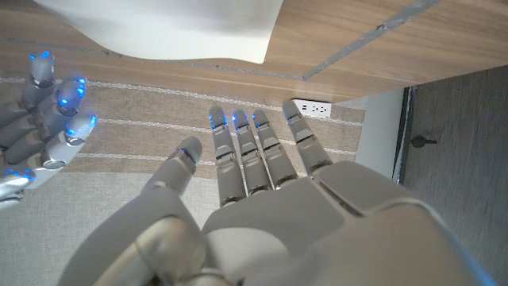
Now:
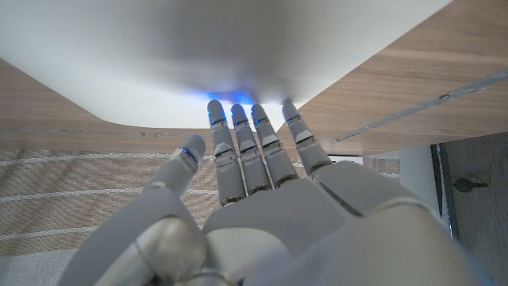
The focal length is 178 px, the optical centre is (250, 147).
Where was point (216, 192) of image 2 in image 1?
[192, 128]
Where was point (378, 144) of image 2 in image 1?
[342, 88]
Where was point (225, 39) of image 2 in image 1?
out of view
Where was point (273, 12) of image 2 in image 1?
out of view
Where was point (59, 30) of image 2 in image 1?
out of view
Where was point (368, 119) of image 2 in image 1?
[324, 52]
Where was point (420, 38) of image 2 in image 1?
out of view
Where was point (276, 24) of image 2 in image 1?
out of view
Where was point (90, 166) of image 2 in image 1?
hidden
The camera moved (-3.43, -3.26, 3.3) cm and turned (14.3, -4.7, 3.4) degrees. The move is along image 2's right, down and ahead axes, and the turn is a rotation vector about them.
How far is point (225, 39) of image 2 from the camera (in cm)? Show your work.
In image 1: out of view, so can't triangulate
Depth ≈ 9.5 cm
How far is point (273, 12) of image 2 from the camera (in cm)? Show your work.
In image 1: out of view, so can't triangulate
Depth ≈ 7.9 cm
